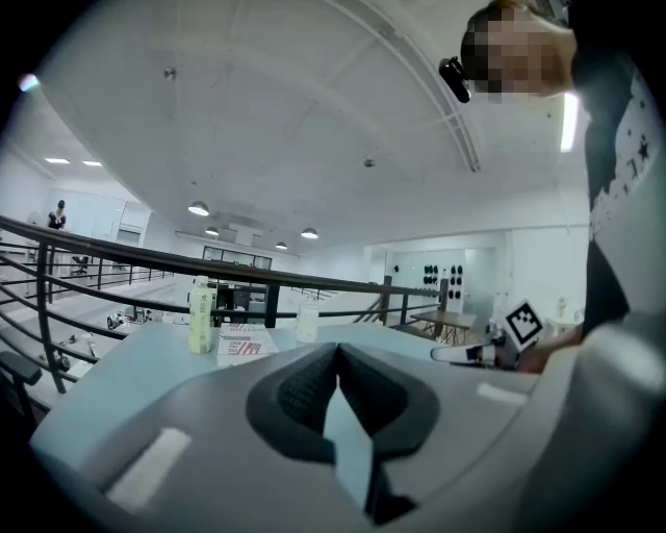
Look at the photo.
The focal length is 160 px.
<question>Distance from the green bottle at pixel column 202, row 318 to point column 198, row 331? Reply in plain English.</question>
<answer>Straight-line distance, point column 198, row 331 to the green bottle at pixel column 202, row 318: 0.04 m.</answer>
